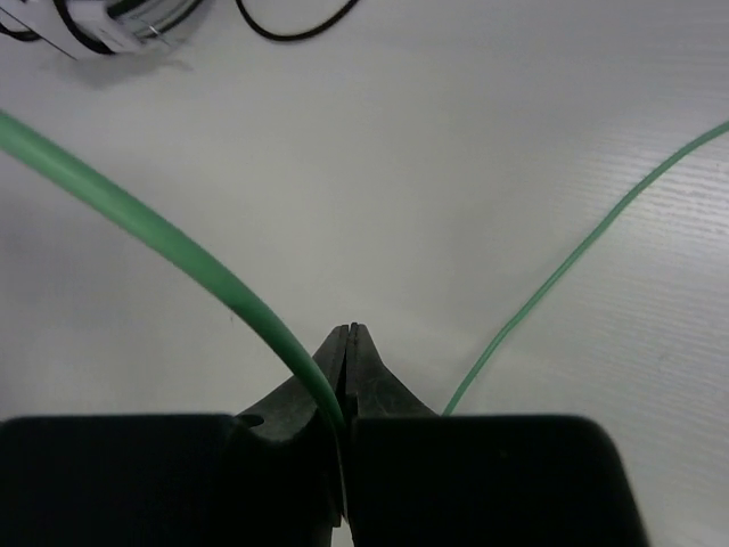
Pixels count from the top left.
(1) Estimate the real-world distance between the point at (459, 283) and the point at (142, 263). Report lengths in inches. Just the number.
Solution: 9.9
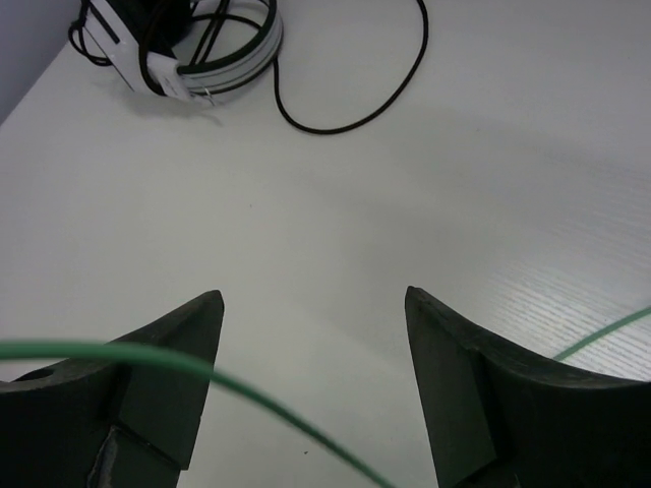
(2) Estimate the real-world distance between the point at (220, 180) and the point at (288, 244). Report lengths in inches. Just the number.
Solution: 3.9
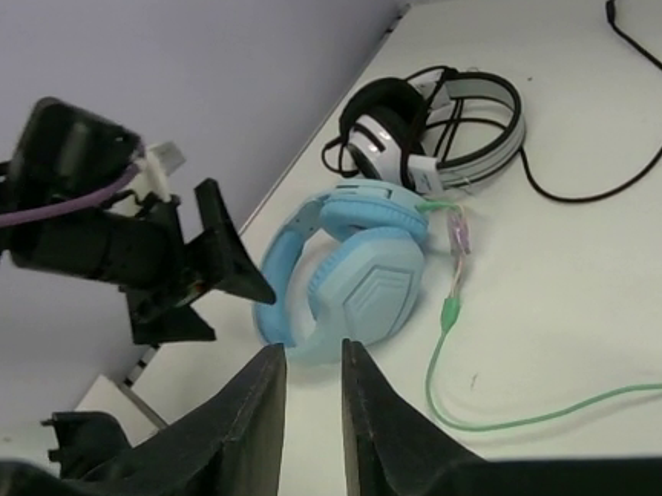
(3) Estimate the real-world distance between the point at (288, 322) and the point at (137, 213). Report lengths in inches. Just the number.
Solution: 8.7
